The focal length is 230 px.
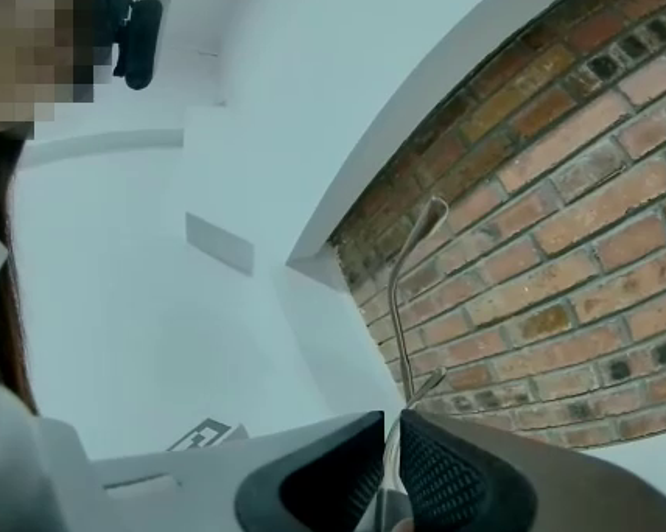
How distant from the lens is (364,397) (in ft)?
1.87

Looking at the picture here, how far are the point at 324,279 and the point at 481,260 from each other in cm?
44.9

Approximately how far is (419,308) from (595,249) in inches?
14.04

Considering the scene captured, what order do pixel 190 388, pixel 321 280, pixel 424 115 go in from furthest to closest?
pixel 321 280 → pixel 190 388 → pixel 424 115

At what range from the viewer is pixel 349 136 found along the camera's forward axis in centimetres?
38.5

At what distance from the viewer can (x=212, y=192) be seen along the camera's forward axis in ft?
2.49

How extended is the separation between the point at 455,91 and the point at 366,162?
22.3cm

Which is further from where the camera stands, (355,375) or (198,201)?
(198,201)

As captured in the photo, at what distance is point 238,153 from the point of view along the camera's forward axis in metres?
0.80

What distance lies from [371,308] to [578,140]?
0.58 metres

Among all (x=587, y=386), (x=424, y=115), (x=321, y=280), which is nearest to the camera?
(x=587, y=386)

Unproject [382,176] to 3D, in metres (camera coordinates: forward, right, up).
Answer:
(0.538, 0.107, 0.213)

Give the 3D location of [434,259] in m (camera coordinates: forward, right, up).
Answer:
(0.441, 0.201, 0.018)

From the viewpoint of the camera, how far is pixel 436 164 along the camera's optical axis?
0.42 metres

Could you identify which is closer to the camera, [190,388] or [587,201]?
[587,201]

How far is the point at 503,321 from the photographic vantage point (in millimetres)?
326

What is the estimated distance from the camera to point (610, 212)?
18.0cm

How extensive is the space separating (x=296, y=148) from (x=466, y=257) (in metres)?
0.43

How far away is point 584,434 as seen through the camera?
0.19 meters

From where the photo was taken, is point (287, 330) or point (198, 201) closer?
point (287, 330)

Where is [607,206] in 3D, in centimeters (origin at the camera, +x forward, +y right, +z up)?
(18.3, 36.1, 10.3)

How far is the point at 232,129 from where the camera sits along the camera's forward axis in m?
0.88

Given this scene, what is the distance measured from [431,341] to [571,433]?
13.48 inches
